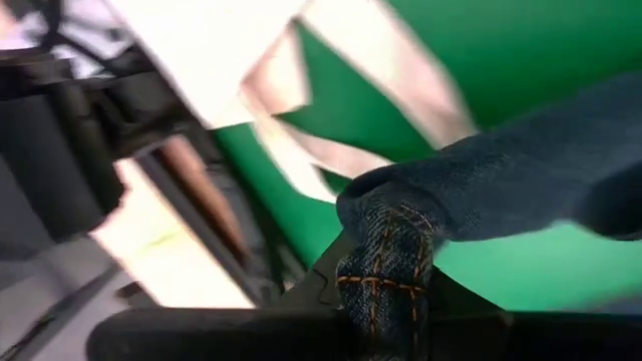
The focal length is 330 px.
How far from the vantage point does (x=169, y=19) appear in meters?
0.225

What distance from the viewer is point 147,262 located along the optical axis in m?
0.349

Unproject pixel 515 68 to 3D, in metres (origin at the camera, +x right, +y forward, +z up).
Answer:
(0.134, 0.225, 0.080)

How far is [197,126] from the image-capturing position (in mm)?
257

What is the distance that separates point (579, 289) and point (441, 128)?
224mm

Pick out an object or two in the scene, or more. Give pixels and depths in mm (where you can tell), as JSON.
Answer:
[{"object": "jeans", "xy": [386, 266], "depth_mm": 69}, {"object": "denim", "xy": [522, 171]}]

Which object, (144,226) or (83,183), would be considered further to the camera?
(144,226)

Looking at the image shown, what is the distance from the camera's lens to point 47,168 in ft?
0.428

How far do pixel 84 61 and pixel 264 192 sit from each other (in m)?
0.166

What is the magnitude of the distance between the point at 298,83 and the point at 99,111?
0.432 feet

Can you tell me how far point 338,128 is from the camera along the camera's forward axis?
0.262 meters

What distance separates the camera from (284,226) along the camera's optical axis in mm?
313

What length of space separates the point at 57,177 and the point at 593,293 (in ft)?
1.406

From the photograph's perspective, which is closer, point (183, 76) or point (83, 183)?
point (83, 183)

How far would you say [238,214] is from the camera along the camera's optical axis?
27.7cm

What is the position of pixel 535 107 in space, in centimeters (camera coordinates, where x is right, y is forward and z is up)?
(15.3, 23.3, 5.5)

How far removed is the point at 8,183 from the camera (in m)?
0.118

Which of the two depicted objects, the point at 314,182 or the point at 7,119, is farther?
the point at 314,182
